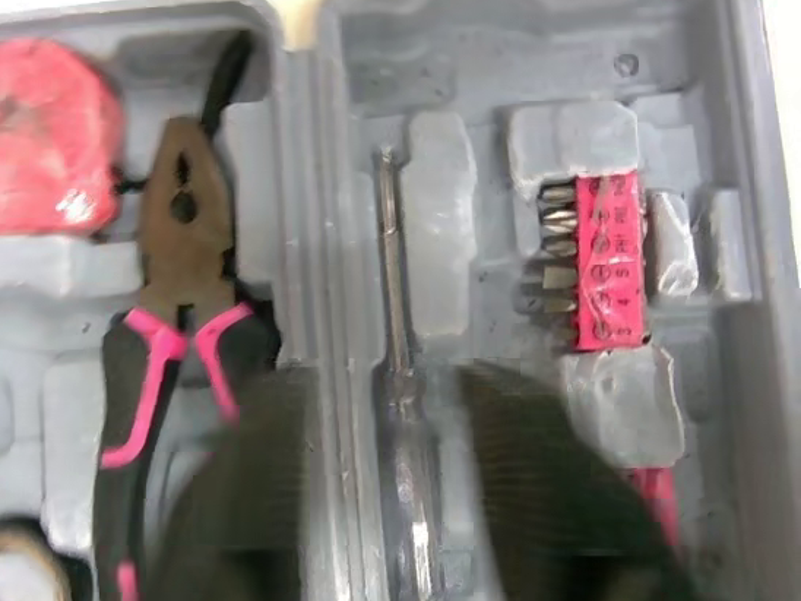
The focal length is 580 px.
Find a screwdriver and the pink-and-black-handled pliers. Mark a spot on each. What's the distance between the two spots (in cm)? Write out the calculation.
Screwdriver: at (423, 591), depth ~ 15.6 cm
Pink-and-black-handled pliers: at (184, 224), depth ~ 16.1 cm
Gap across the image ~ 12.1 cm
Depth gap = 16.1 - 15.6 = 0.5 cm
Total distance = sqrt(gap across the image**2 + depth gap**2) = sqrt(12.1**2 + 0.5**2) = 12.1 cm
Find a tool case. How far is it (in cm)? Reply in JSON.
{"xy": [503, 89], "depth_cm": 17.0}
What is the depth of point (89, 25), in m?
0.17
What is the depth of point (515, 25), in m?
0.17
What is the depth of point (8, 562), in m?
0.16
